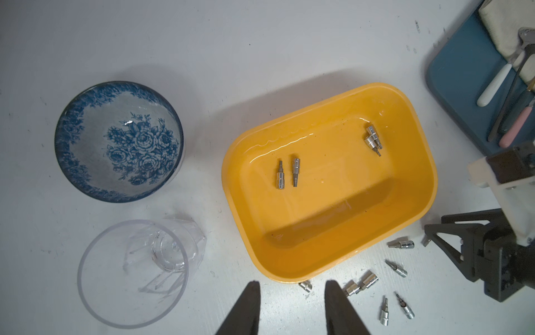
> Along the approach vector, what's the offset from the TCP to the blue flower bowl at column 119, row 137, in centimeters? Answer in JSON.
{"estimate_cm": 15.6}
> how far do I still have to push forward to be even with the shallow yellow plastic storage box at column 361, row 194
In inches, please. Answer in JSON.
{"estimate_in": 7.1}
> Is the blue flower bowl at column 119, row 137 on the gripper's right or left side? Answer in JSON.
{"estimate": "left"}
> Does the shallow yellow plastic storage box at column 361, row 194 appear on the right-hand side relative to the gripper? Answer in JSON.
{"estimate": true}
